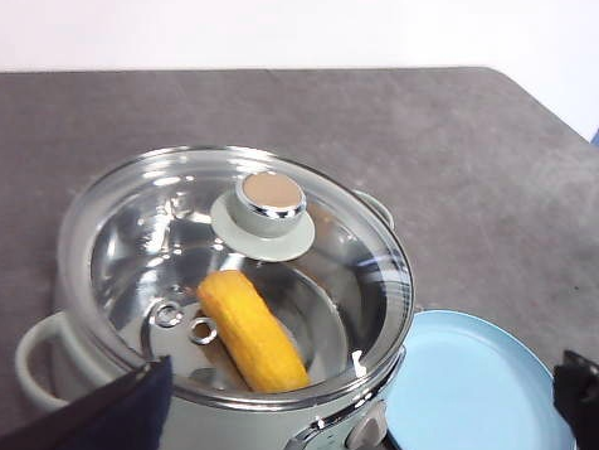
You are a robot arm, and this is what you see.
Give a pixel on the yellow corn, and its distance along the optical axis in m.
252,330, 0.415m

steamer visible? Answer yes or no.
Yes.

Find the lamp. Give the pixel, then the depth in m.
I can't tell, because I don't see any lamp.

